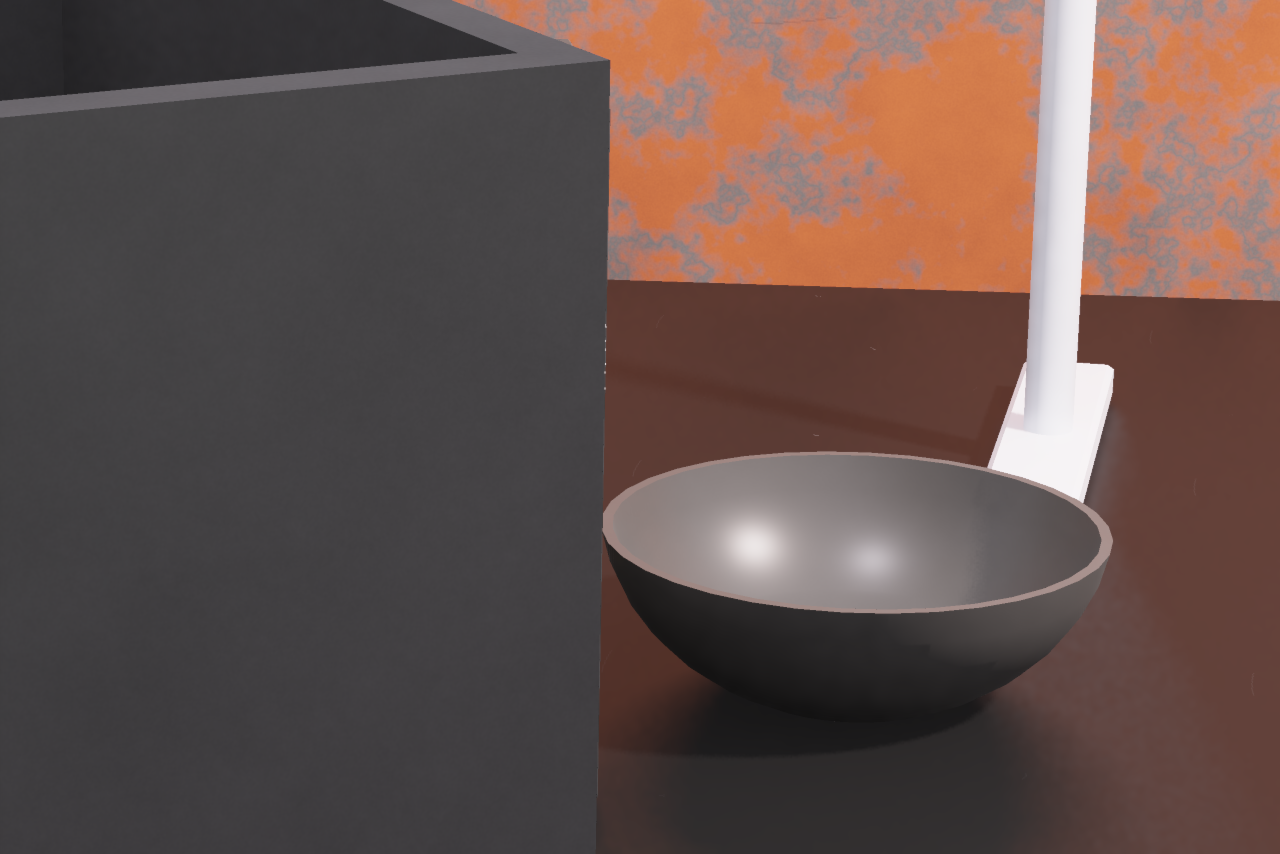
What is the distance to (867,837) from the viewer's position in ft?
3.106

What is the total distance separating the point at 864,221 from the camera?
1.436 m

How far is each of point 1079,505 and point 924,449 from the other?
197mm

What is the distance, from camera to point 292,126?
0.711 meters

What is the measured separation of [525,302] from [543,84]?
0.042m

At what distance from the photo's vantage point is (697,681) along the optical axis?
104.7 centimetres

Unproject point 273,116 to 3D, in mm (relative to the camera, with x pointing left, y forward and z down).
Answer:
(66, 708, -56)

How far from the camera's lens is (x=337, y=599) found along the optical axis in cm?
74.2

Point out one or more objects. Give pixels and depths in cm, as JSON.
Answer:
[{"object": "bowl", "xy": [855, 561], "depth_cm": 109.2}]

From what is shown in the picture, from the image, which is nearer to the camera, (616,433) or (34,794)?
(34,794)

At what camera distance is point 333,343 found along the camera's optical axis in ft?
2.384

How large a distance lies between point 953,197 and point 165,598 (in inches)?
29.38

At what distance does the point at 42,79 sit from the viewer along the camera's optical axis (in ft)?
3.119

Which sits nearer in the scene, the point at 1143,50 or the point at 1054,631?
the point at 1054,631

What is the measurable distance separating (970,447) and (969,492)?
16.8 cm

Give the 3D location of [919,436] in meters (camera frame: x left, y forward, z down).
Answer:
(-0.090, 1.265, 0.003)

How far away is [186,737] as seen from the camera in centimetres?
73.3
